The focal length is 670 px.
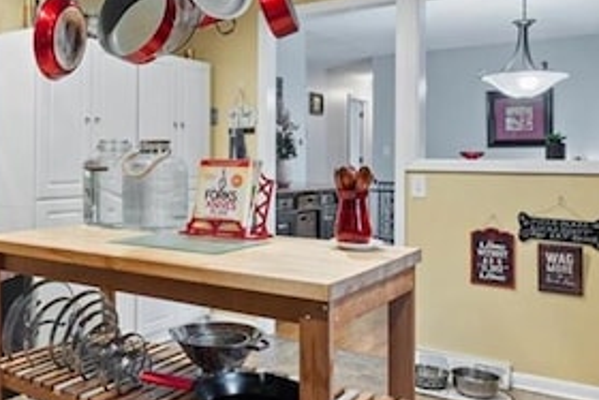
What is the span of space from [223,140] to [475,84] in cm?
410

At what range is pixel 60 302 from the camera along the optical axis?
226 centimetres

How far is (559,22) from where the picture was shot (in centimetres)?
659

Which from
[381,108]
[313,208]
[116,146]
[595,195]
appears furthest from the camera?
[381,108]

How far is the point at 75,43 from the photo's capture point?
1.83 meters

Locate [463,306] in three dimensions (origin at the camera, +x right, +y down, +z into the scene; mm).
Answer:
(831, 564, 3879)

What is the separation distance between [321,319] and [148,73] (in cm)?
283

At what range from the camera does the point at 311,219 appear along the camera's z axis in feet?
20.2

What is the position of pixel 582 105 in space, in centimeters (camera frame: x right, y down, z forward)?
(271, -96, 733)

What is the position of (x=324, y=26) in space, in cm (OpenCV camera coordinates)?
(19, -160, 626)

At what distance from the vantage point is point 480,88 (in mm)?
7762

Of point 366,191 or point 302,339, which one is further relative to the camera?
point 366,191

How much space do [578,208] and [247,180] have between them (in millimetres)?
2248

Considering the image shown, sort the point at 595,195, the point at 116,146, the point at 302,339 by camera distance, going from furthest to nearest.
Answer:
the point at 595,195, the point at 116,146, the point at 302,339

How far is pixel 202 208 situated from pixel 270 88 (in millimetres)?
2581

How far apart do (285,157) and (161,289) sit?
15.8 feet

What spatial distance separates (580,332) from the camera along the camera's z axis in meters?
3.63

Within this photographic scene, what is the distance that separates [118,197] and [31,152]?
124 centimetres

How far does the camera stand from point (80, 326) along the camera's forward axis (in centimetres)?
208

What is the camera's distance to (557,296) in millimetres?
3671

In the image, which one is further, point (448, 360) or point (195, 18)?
point (448, 360)

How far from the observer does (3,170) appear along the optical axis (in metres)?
3.29

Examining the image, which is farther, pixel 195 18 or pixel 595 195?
pixel 595 195
